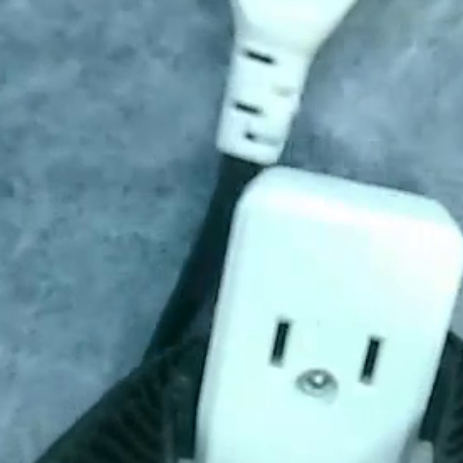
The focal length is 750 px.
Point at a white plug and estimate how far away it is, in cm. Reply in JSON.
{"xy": [341, 270], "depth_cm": 9.7}
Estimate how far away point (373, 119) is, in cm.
11.3
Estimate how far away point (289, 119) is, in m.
0.107
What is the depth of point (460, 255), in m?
0.098
